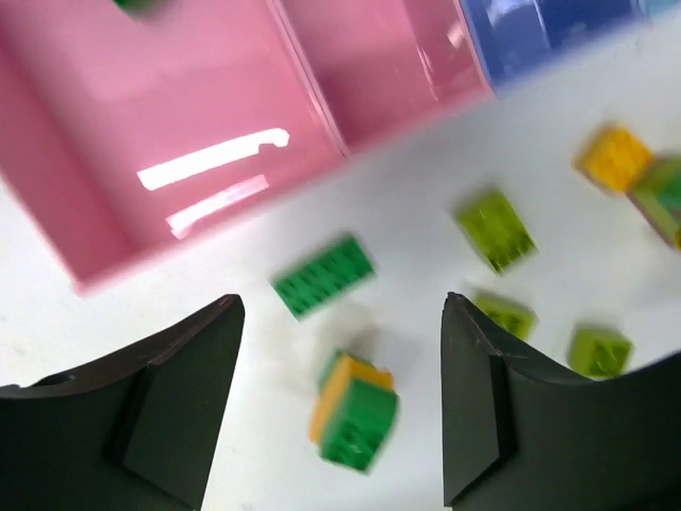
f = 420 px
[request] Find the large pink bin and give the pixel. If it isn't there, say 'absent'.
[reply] (202, 117)
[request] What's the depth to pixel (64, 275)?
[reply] 10.9 inches
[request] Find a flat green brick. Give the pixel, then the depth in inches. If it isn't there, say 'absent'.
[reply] (322, 277), 11.2 inches
